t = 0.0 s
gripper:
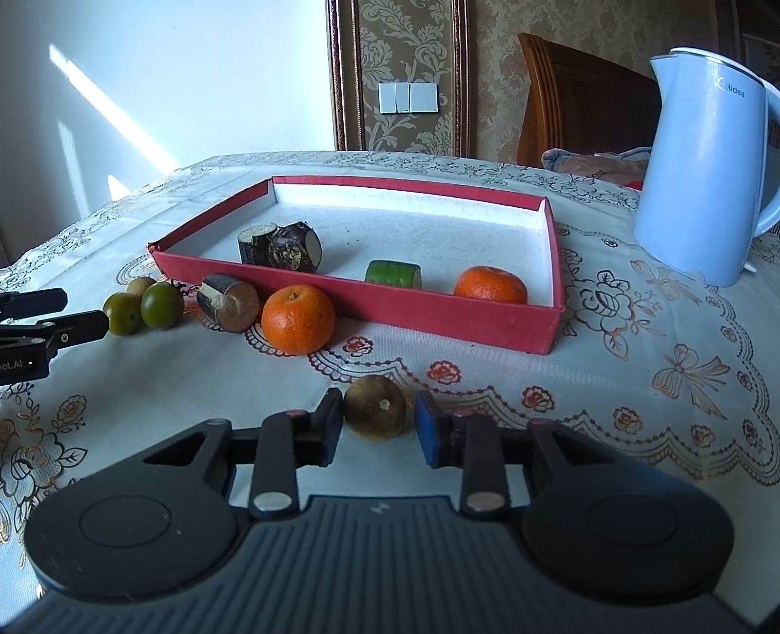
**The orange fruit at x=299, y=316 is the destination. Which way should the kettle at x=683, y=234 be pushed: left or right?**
left

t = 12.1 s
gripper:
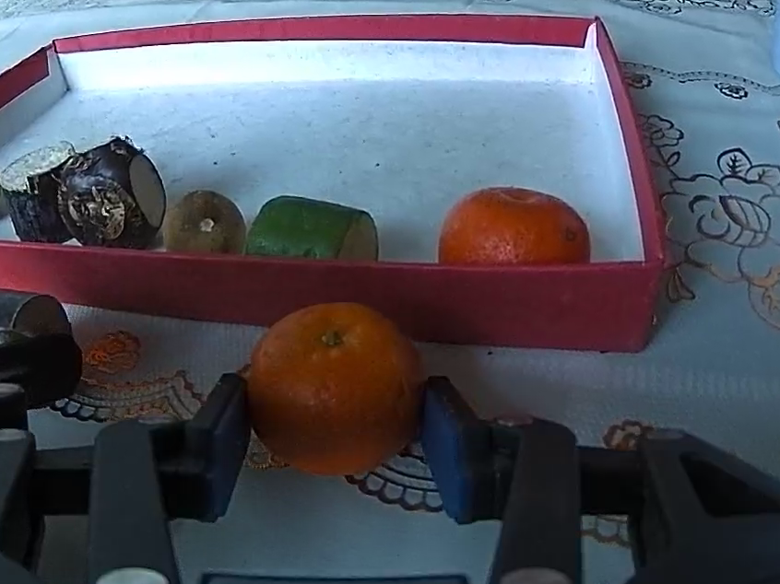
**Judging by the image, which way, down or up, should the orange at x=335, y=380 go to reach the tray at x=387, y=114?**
up

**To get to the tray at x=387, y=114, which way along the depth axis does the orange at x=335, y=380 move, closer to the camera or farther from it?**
farther

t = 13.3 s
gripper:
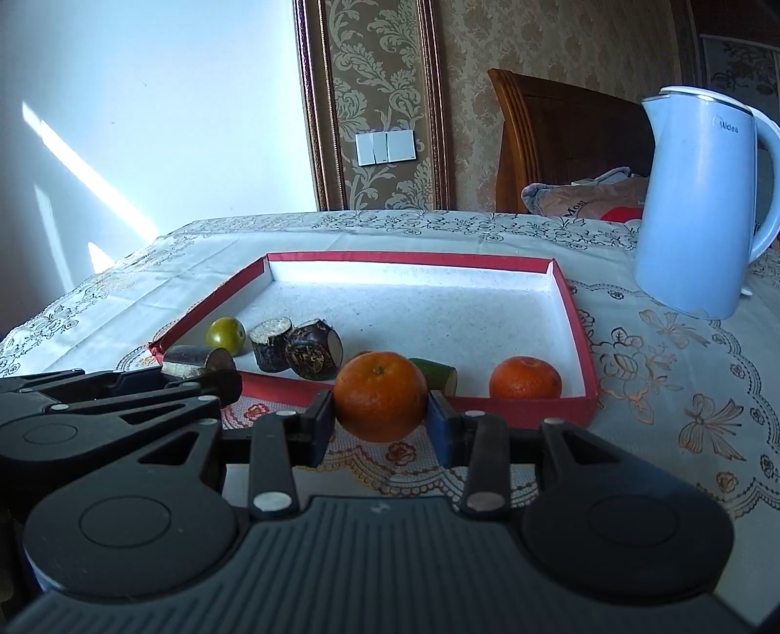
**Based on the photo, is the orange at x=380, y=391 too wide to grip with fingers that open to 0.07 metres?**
no

